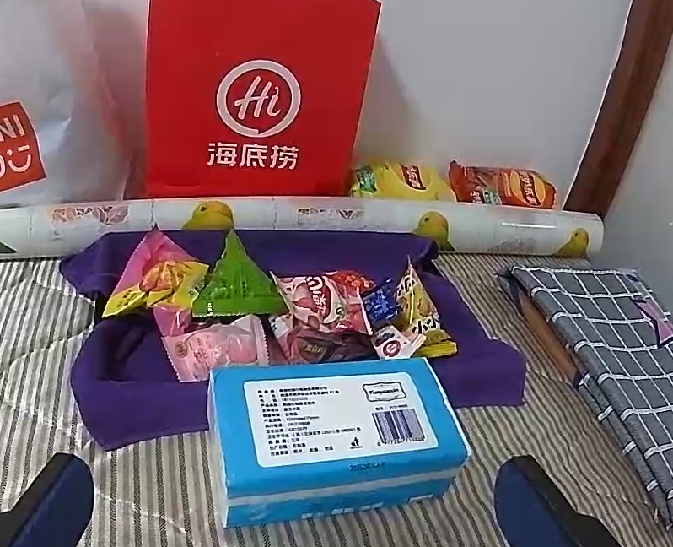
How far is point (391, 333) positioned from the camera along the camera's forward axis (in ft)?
1.34

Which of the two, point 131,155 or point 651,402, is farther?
point 131,155

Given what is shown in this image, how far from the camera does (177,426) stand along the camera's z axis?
34.1 centimetres

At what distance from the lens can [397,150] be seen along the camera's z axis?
723 mm

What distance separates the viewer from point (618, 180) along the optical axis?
79.0 centimetres

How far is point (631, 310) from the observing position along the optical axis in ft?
1.86

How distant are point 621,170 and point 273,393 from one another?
0.74 metres

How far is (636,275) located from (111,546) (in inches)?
26.81

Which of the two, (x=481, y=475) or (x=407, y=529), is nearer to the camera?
(x=407, y=529)

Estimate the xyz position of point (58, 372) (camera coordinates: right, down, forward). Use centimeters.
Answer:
(-22.0, 7.6, 36.5)

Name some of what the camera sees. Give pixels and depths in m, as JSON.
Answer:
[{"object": "rumpled purple cloth", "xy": [126, 388], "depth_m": 0.322}, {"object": "white barcode label", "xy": [333, 447], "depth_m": 0.294}, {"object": "long fruit-printed paper roll", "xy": [253, 218], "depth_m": 0.519}]

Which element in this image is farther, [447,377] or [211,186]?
[211,186]

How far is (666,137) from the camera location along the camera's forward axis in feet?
2.24

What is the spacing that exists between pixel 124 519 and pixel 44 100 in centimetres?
36.9

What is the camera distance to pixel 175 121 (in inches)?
19.63

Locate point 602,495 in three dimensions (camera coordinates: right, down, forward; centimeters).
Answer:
(22.6, 17.8, 36.4)

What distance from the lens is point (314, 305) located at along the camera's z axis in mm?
392

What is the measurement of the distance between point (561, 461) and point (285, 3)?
0.48m
